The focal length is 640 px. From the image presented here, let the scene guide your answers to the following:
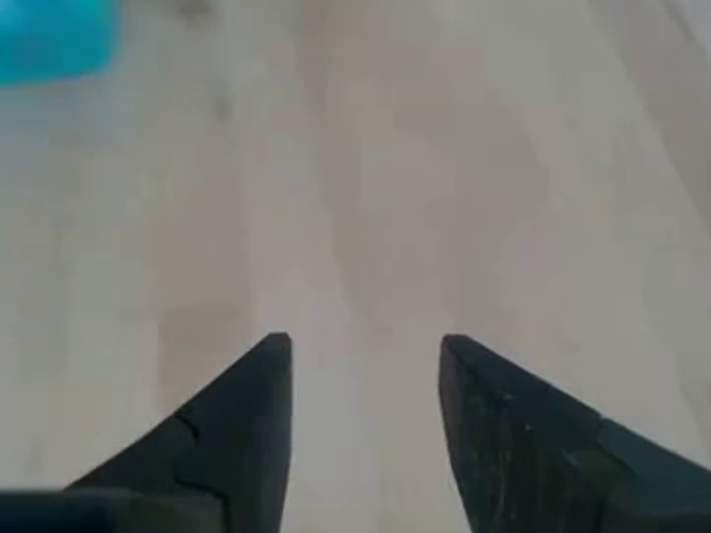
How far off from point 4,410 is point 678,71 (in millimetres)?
413

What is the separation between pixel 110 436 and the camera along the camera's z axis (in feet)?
0.897

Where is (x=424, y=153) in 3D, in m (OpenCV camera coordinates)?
(0.037, -0.063, 0.356)

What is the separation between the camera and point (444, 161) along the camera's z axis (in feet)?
1.160

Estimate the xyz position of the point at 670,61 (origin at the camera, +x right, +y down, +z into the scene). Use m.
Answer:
(0.188, -0.123, 0.397)

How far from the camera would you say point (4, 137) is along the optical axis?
1.133 feet

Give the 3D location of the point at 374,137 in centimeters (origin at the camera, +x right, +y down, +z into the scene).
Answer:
(0.9, -7.2, 35.8)

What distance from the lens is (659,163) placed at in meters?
0.361

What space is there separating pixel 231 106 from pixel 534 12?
0.202m

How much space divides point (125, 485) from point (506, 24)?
1.328ft

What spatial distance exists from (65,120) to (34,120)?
0.019 m

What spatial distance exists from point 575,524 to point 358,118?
1.047ft

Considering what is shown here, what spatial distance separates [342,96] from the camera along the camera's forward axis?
0.372 m

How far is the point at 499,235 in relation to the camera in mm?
334

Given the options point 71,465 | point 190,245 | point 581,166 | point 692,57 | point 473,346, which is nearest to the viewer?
point 473,346

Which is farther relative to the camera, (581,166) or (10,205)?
(581,166)

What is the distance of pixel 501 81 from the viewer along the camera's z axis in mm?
383

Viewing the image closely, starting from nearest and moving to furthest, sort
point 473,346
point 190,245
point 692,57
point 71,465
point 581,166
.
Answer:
point 473,346 → point 71,465 → point 190,245 → point 581,166 → point 692,57

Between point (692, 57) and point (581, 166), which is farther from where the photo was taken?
point (692, 57)

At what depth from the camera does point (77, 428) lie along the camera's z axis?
274mm

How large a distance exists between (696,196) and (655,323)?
8.3 centimetres

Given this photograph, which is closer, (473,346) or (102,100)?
(473,346)

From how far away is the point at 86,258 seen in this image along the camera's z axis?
1.028 feet
